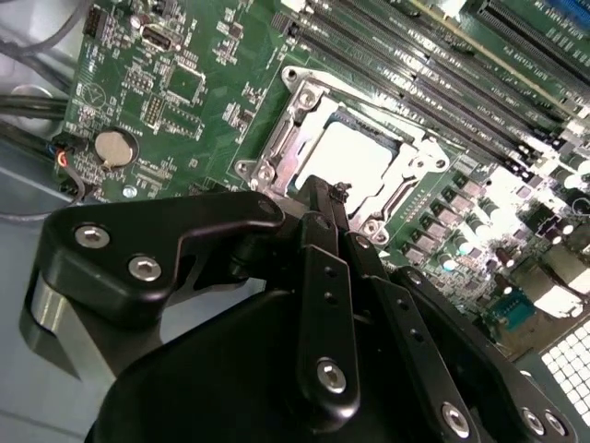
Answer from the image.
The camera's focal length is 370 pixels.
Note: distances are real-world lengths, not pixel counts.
* **straight-line distance the spot at (339, 216) to the spot at (455, 222):** 4.5 in
* **the spot at (339, 216) observed depth:** 5.4 in
* **the spot at (151, 305) z-depth:** 2.7 in
